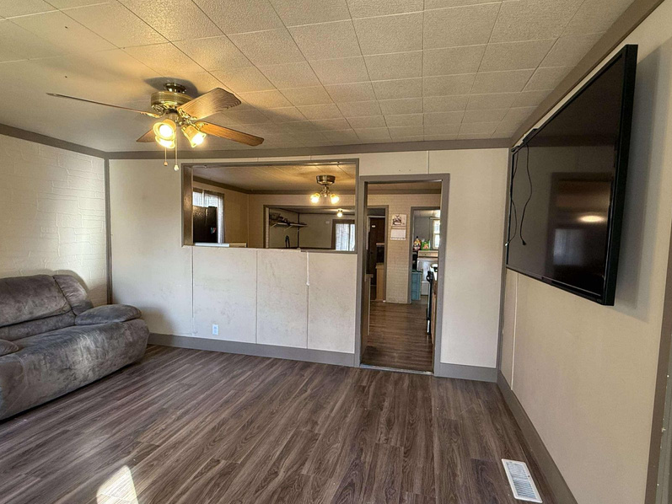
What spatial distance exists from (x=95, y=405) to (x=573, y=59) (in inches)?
172

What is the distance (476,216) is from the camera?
11.3 ft

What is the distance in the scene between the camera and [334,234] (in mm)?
9155

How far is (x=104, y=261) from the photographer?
4501 millimetres

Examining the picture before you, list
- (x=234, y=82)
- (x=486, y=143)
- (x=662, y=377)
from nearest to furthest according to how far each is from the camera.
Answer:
(x=662, y=377)
(x=234, y=82)
(x=486, y=143)

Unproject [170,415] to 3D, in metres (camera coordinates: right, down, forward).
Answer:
(-1.38, 1.37, 2.70)

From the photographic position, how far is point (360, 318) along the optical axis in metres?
3.80

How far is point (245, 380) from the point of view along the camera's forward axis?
3.41 metres

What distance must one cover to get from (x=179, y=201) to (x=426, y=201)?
453 cm

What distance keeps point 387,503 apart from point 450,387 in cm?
178

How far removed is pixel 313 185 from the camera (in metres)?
6.67

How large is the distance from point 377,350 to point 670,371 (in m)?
3.51

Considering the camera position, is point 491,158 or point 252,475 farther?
point 491,158

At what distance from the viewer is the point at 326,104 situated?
266 cm

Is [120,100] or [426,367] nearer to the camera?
[120,100]

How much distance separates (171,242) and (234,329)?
4.68 ft

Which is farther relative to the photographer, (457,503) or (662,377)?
(457,503)

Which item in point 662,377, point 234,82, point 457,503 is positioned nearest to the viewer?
point 662,377

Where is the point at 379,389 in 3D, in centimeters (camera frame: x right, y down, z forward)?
(44, 140, 324)

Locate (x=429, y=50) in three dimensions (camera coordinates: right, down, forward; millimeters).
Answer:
(531, -1129, 1848)

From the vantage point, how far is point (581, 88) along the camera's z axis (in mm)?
1566

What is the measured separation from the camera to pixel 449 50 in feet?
6.01

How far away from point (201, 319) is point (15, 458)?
2242 mm
